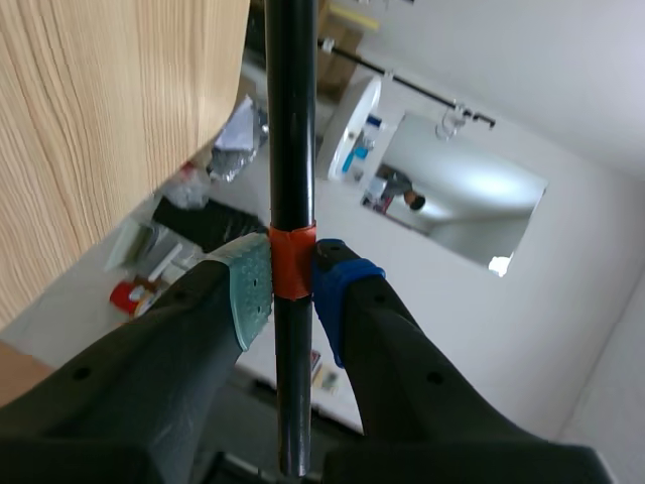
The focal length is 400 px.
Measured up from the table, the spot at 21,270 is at 0.000 meters.
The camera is 0.183 meters above the table.
